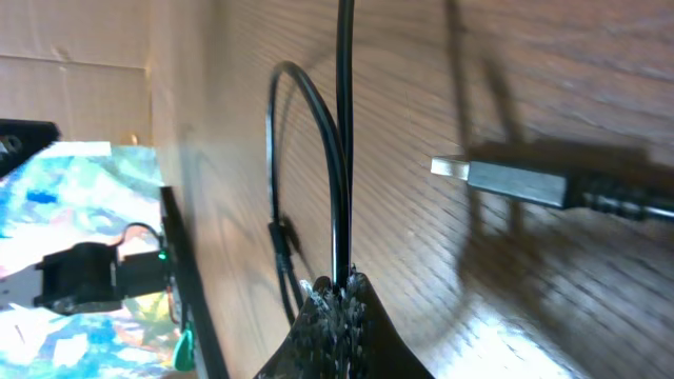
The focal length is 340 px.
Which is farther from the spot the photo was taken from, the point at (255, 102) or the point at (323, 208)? The point at (255, 102).
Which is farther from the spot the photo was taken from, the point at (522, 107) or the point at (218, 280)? The point at (218, 280).
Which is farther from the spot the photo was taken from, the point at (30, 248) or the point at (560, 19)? The point at (30, 248).
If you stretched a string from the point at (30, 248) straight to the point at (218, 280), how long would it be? ~85.7 centimetres.
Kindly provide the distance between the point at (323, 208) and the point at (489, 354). ~9.2 centimetres.
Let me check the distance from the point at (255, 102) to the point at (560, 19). ~19.0 centimetres.
